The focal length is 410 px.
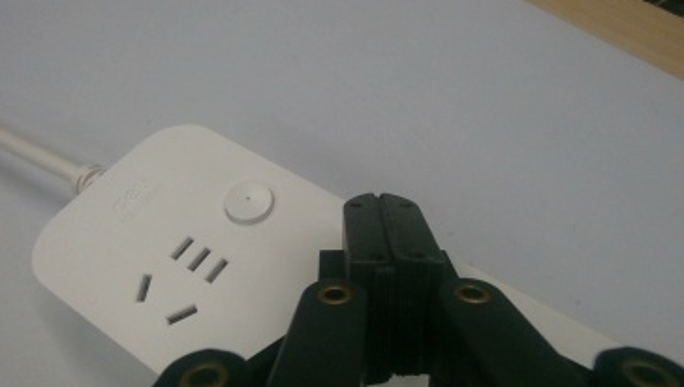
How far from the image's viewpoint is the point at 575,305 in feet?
0.464

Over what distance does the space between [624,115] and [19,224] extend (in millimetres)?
256

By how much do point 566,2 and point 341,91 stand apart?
7.10 inches

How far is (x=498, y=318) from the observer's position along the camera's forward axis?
6.6cm

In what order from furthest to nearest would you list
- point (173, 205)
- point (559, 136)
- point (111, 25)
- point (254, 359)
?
point (111, 25), point (559, 136), point (173, 205), point (254, 359)

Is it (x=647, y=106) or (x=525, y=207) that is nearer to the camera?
(x=525, y=207)

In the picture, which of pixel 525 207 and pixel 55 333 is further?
pixel 525 207

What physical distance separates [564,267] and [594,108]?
8.6cm

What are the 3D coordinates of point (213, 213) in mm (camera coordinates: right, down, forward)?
(-37, 6, 116)

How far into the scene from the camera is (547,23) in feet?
0.735

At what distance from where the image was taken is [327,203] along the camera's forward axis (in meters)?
0.119

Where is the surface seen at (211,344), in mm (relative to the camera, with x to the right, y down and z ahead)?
(-31, 36, 96)

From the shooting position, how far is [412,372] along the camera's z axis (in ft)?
0.261

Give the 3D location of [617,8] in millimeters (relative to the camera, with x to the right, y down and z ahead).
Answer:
(176, -118, 267)

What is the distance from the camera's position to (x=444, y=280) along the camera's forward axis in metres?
0.077

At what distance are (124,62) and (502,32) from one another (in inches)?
7.57

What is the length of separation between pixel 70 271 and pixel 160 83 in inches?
4.39

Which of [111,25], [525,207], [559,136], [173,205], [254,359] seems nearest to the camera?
[254,359]

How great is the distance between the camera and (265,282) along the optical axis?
105 mm

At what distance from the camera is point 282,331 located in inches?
3.85

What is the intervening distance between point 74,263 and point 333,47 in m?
0.152

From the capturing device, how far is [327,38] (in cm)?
21.0

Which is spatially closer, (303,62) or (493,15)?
(303,62)
